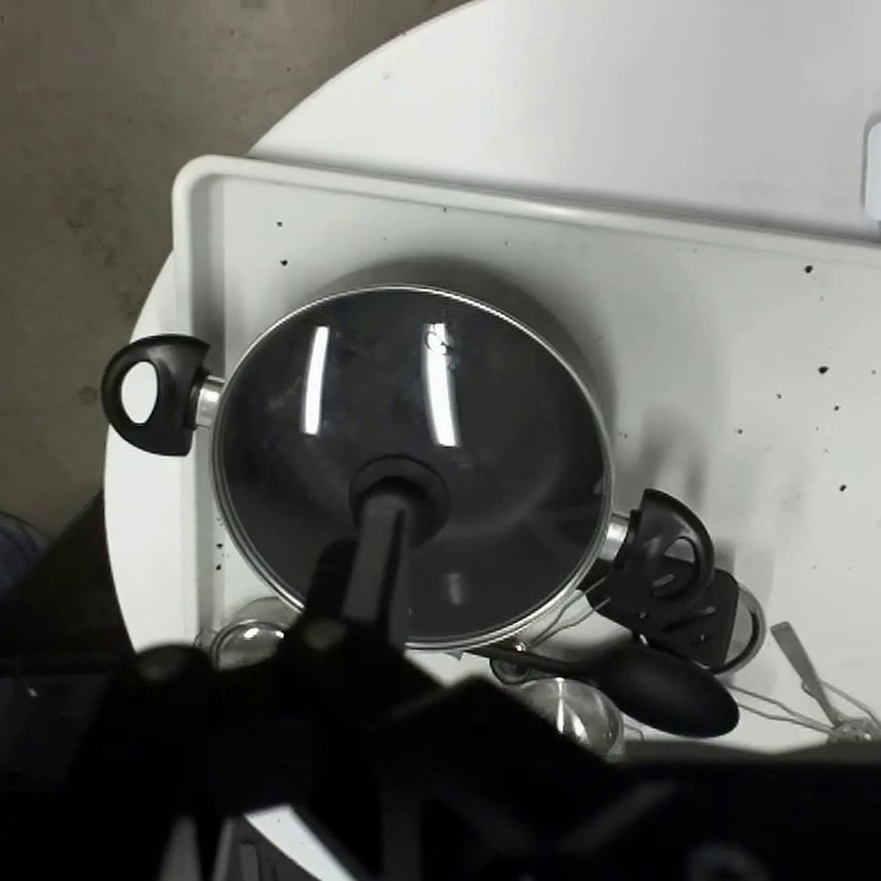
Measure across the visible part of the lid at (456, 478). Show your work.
True span ≈ 24.6 cm
Edges: (225, 389), (602, 535)
Span in pixels = sqrt((602 - 225)^2 + (535 - 389)^2) = 404 px
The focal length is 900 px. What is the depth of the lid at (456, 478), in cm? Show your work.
Distance from the camera = focal length * true span / span in pixels = 900 * 24.6 / 404 = 54.8 cm
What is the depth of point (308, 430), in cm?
54.4
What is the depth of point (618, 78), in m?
0.543
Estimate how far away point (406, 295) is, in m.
0.500
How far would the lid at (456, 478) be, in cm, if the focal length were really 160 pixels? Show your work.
Distance from the camera = focal length * true span / span in pixels = 160 * 24.6 / 404 = 9.7 cm
